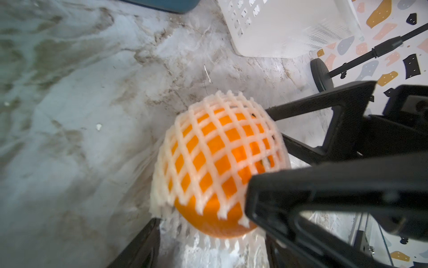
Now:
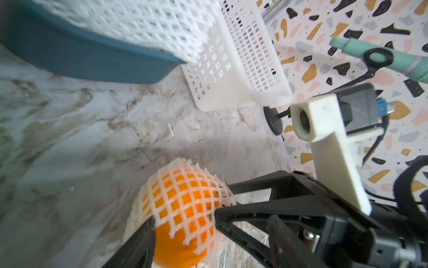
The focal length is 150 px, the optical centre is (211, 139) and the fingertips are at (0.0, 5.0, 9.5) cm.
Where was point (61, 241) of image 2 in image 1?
[90, 186]
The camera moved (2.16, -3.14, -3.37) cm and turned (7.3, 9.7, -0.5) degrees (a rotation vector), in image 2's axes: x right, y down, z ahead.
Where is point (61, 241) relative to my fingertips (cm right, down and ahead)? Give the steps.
In image 1: (90, 186)
Lens distortion: small
Corrected for the turn = (90, 186) rotated by (-7.3, -9.7, 0.5) degrees = (31, 218)
Shift in x = 31 - 61 = -30 px
Pixels from centre = 31 - 211 = -180 px
Depth = (focal length * move right - pixels from centre * move ahead) / shift = (150 * 2.16 - (-180) * (-3.37)) / (-30) = (324 - 606.6) / (-30) = -282.6 / (-30) = 9.4 cm
Right of the camera ≈ -9.5 cm
Down from the camera ≈ 6.0 cm
From the fingertips = (right, down, depth) - fingertips = (-9.5, 6.0, 9.4) - (0.0, 5.0, 9.5) = (-9.5, 1.0, -0.1) cm
Is that point where the fingertips would close? no
